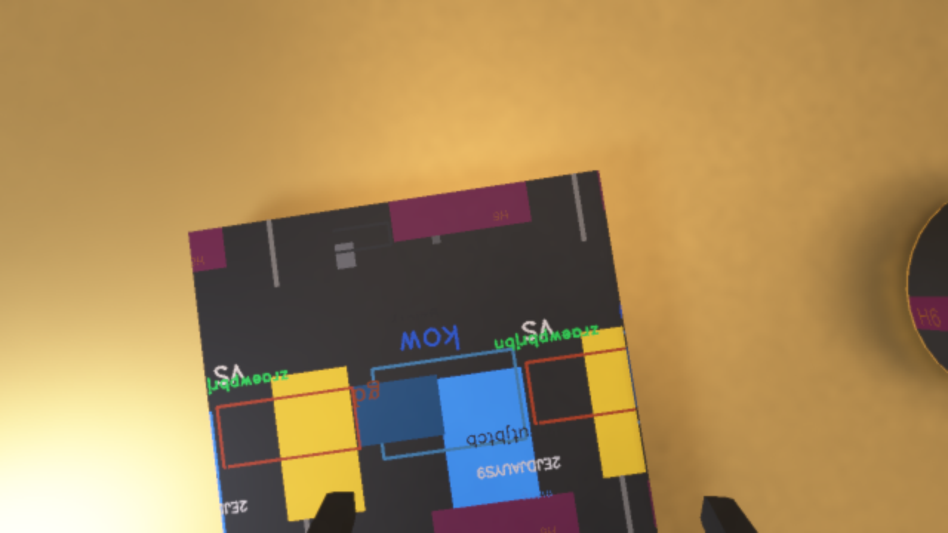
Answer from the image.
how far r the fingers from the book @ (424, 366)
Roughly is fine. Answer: 9cm
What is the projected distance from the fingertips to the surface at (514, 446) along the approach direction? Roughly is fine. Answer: 7cm
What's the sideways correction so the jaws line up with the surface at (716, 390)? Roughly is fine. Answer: 8cm right
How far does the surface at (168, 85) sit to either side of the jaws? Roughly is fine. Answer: 14cm left
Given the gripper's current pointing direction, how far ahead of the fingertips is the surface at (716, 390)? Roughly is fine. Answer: 9cm
